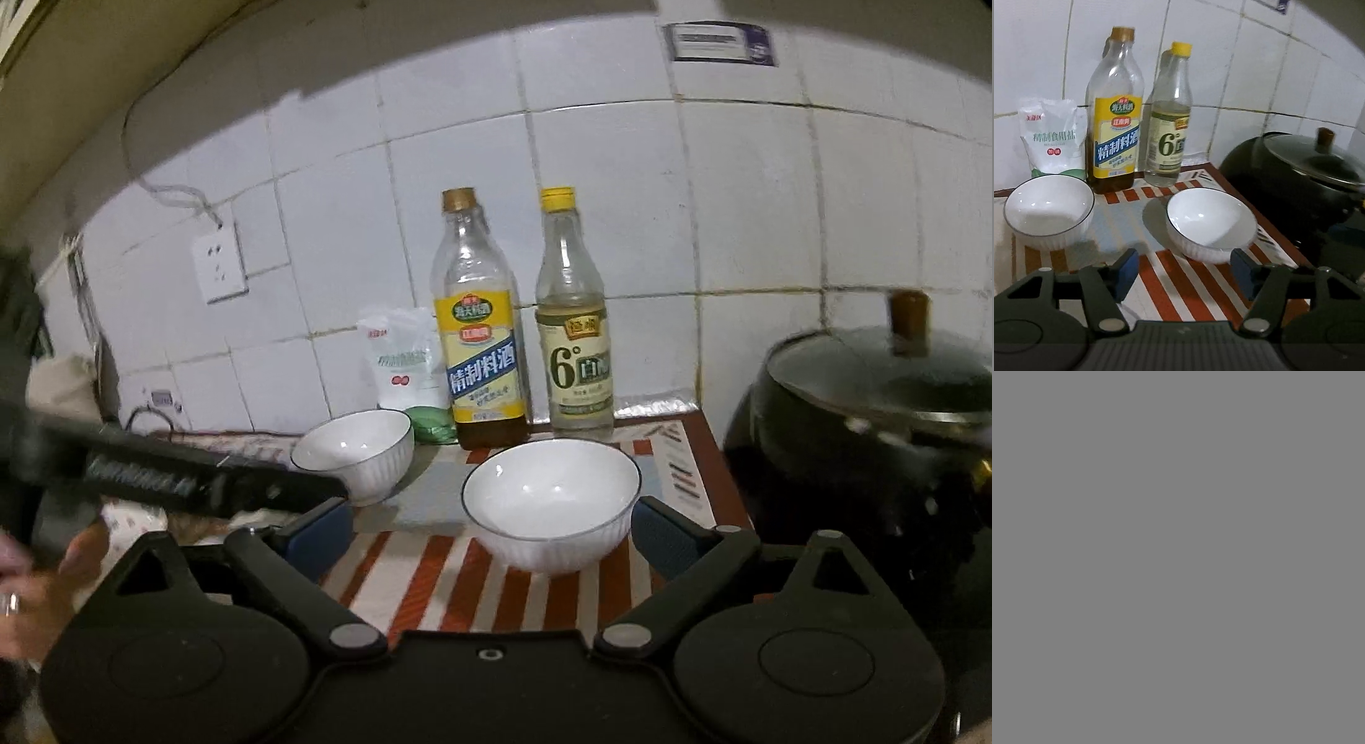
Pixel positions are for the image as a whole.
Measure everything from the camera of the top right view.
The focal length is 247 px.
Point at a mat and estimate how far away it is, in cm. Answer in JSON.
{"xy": [1176, 289], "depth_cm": 27.6}
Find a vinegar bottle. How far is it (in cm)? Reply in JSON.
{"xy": [1170, 124], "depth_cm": 37.8}
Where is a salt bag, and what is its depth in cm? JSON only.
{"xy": [1054, 138], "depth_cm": 33.8}
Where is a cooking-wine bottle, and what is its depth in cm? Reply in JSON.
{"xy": [1115, 124], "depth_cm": 33.8}
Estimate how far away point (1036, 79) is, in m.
0.292
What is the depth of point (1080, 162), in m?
0.361
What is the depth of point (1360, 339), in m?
0.044
